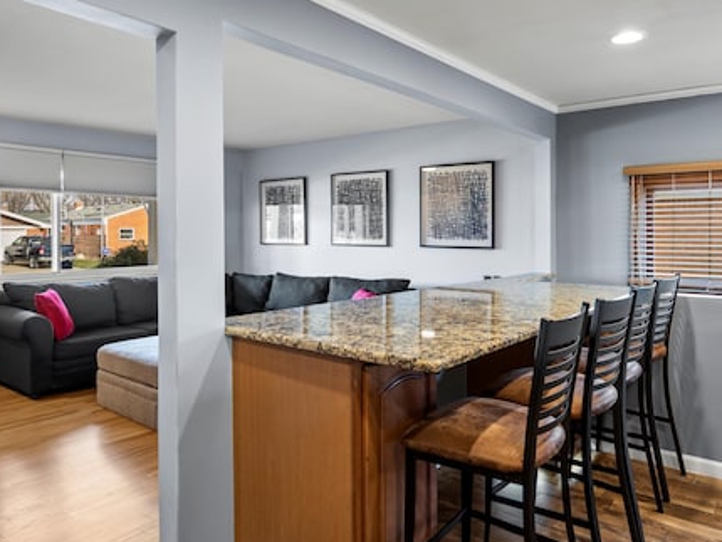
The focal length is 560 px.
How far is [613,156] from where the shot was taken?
4278 millimetres

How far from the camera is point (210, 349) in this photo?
2.00 m

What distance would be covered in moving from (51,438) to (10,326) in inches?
53.4

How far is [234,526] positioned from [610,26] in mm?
2797

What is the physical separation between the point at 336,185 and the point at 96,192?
96.5 inches

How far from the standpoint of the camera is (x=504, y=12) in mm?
2538

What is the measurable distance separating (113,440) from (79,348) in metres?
1.45

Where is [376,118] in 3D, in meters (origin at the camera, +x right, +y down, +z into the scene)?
(0.15, -1.41, 5.06)

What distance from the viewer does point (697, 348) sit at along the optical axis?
10.0 ft

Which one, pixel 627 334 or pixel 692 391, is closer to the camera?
pixel 627 334

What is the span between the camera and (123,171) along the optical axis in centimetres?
602

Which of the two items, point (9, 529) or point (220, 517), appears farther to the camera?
point (9, 529)

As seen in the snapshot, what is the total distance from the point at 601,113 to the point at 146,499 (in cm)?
406

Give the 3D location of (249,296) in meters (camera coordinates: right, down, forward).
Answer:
(-1.26, 0.27, 6.49)

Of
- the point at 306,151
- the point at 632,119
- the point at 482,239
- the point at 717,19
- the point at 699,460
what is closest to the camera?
the point at 717,19

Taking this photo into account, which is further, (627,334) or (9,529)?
(9,529)

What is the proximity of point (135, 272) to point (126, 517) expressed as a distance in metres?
3.97

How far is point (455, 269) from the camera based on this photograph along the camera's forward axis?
17.1ft

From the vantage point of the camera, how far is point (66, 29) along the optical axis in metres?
2.89

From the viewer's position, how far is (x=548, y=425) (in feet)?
5.44

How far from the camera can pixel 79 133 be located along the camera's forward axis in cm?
569

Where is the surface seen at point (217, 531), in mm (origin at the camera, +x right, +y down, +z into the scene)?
(-500, 907, 2080)

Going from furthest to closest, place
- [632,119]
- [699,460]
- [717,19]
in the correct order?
[632,119] > [699,460] > [717,19]
